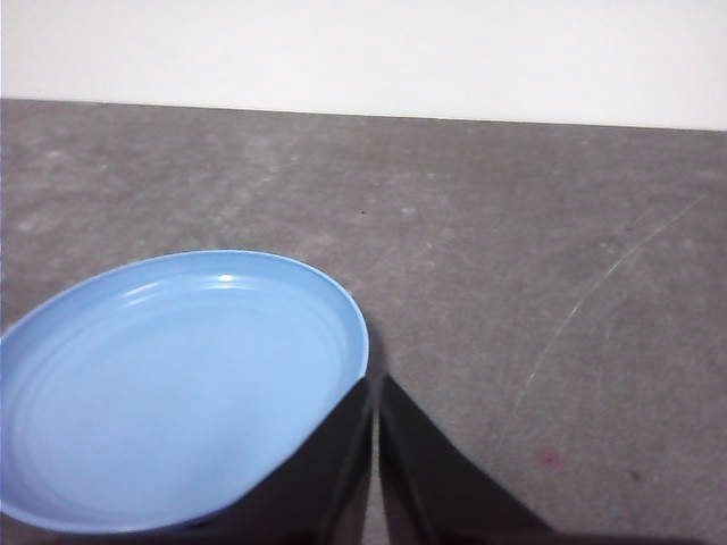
Question: For alignment with the blue plate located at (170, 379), is a rightward move of the end effector required? (yes/no)
Answer: no

Question: How far must the end effector move forward until its tips are level with the blue plate?
Answer: 5.6 inches

